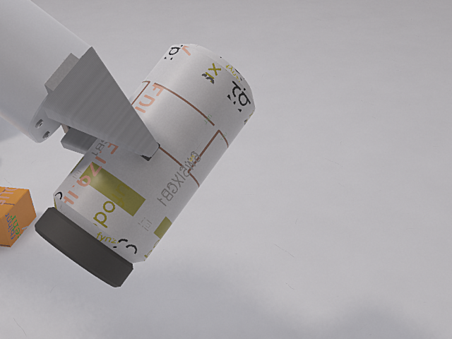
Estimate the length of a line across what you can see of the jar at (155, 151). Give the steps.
Physical span ≈ 12.8 cm
Opposite edges: (74, 260), (224, 60)
Span in pixels = sqrt((224 - 74)^2 + (260 - 60)^2) = 250 px
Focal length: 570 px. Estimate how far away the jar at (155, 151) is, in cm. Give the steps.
Depth = focal length * physical span / span in pixels = 570 * 12.8 / 250 = 29.2 cm
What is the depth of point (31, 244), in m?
0.559
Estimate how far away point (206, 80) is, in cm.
29.5
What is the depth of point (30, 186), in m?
0.650
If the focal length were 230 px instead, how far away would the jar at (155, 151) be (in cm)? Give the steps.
Depth = focal length * physical span / span in pixels = 230 * 12.8 / 250 = 11.8 cm
